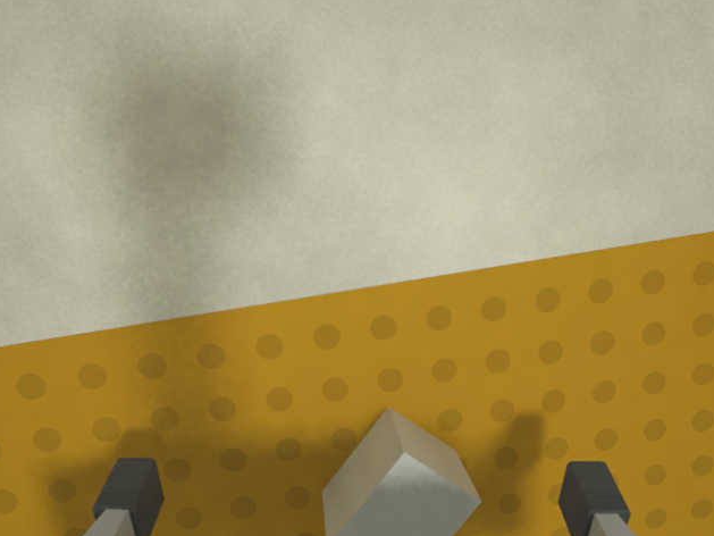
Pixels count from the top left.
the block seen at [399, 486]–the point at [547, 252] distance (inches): 2.8
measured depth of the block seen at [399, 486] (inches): 5.3
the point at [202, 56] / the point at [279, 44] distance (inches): 0.7
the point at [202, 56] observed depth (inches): 5.1
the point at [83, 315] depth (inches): 5.5
